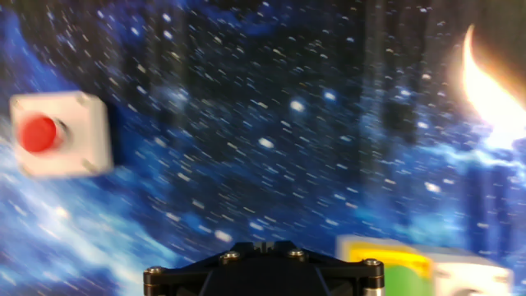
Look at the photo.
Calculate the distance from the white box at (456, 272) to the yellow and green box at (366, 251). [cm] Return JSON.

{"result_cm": 9.2}

